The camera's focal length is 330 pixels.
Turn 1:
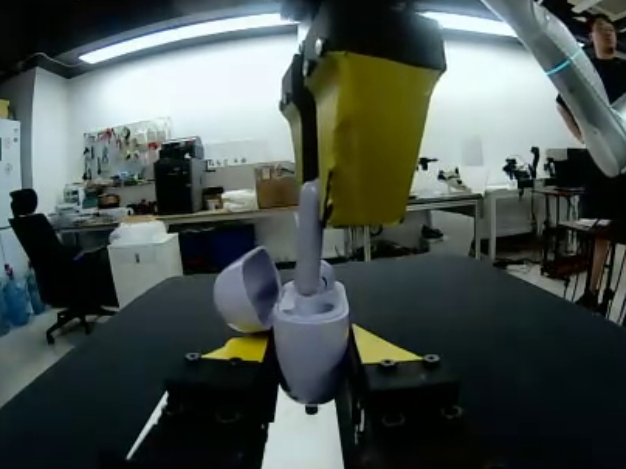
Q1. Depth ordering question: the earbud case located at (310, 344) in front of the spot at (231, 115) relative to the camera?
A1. Yep

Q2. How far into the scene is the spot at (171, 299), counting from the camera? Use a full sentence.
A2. Looking through the camera, the spot at (171, 299) is about 0.56 m away.

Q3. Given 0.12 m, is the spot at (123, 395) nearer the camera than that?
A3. Nope

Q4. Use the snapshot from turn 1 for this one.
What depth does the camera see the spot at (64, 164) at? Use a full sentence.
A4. The distance between the lens and the spot at (64, 164) is 2.95 m.

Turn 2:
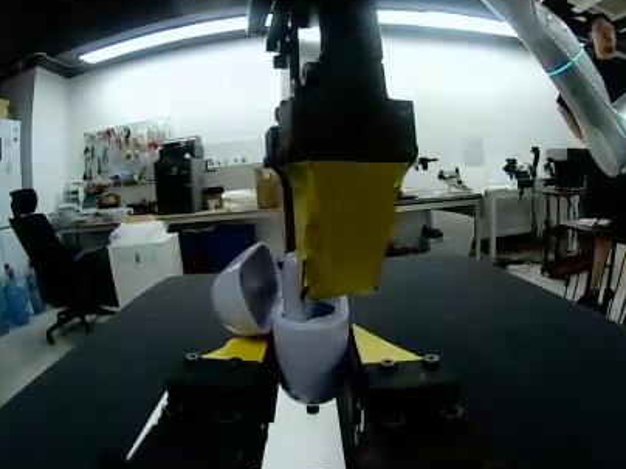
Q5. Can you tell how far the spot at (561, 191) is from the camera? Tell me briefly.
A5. The spot at (561, 191) sits 2.04 m from the camera.

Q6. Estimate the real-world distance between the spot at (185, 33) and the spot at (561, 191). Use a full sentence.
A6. distance from the spot at (185, 33) to the spot at (561, 191) is roughly 3.55 m

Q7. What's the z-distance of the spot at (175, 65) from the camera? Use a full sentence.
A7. The estimated depth of the spot at (175, 65) from the camera is 2.94 m.

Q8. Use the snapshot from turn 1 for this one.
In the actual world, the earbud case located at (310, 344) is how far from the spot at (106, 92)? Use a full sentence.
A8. The segment joining the earbud case located at (310, 344) and the spot at (106, 92) has a length of 4.06 m.

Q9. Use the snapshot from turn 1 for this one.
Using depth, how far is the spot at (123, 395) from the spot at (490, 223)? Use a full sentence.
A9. distance from the spot at (123, 395) to the spot at (490, 223) is roughly 3.10 m

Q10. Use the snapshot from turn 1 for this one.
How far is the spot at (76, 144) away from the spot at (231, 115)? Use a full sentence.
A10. Going straight from the spot at (76, 144) to the spot at (231, 115) covers 1.98 m.

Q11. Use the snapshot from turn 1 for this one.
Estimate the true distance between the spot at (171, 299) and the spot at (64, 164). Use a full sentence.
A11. The real-world distance between the spot at (171, 299) and the spot at (64, 164) is approximately 3.67 m.

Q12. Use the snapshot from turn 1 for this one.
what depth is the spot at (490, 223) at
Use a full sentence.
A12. Relative to the camera, the spot at (490, 223) sits at a depth of 2.74 m.

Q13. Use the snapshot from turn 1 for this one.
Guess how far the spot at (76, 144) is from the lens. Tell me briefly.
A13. The spot at (76, 144) sits 2.99 m from the camera.

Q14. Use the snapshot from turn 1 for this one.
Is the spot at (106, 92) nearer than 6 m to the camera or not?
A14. Yep

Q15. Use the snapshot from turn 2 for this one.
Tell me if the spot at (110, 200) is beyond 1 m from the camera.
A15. Yep

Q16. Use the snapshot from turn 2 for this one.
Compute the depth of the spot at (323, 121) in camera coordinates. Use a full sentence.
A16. The distance between the lens and the spot at (323, 121) is 0.06 m.

